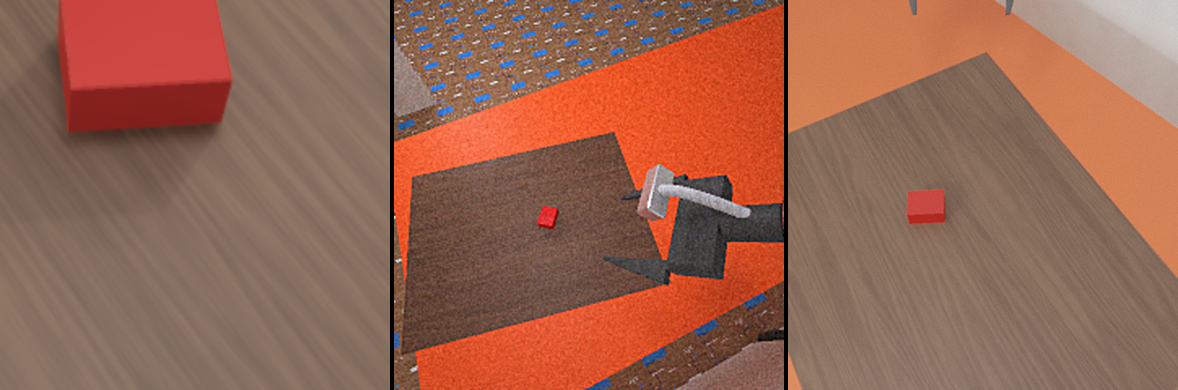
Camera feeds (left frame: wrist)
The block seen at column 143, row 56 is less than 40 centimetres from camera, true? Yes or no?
Yes
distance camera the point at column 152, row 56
The point at column 152, row 56 is at a depth of 32.4 centimetres.
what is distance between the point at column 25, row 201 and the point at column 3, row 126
Measured point to point, the point at column 25, row 201 and the point at column 3, row 126 are 2.6 centimetres apart.
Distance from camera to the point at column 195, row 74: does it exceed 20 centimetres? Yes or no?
Yes
